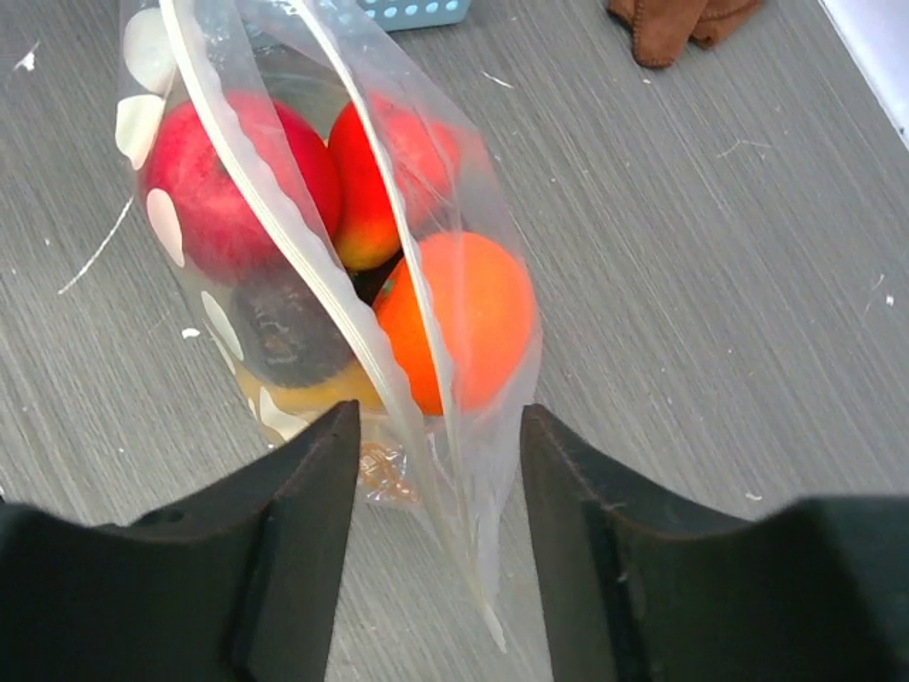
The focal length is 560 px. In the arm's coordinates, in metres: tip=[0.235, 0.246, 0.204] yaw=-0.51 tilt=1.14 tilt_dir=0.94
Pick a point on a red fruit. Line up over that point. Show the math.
Red fruit: at (200, 216)
Spot straight below the gripper: (364, 455)
Offset right in the picture ≈ -0.074 m
Offset up in the picture ≈ 0.071 m
Picture right, in the arm's axes = (cos(yaw), sin(yaw)) = (cos(-0.51), sin(-0.51)) = (0.873, -0.488)
Picture up, in the arm's axes = (-sin(yaw), cos(yaw)) = (0.488, 0.873)
Move = offset right * picture right + offset up * picture up = -0.074 * (0.873, -0.488) + 0.071 * (0.488, 0.873) = (-0.030, 0.098) m
Goal = tip + move = (0.235, 0.246) + (-0.030, 0.098) = (0.205, 0.344) m
Distance to move = sqrt((-0.030)^2 + 0.098^2) = 0.102 m
Lined up to begin with (within 0.02 m)? 0.102 >= 0.02, so no
